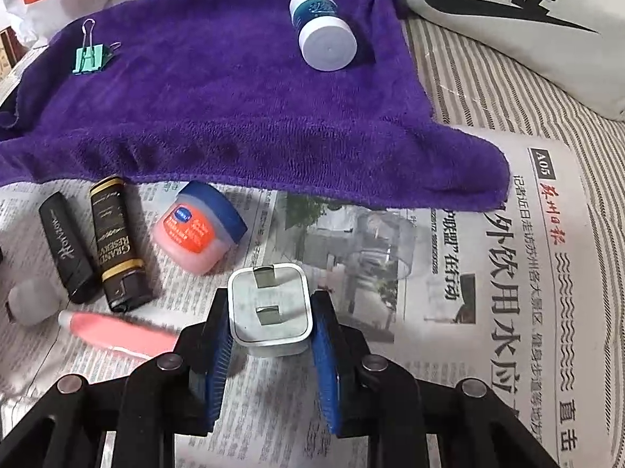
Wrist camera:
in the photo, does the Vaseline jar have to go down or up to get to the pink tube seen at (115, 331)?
Down
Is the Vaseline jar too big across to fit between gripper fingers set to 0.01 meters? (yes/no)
Yes
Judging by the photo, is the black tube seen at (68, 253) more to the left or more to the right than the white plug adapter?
Left
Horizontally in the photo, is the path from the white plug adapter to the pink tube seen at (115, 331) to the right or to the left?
Left
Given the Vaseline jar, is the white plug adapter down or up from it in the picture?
Down
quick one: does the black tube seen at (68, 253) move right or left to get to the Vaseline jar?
Right
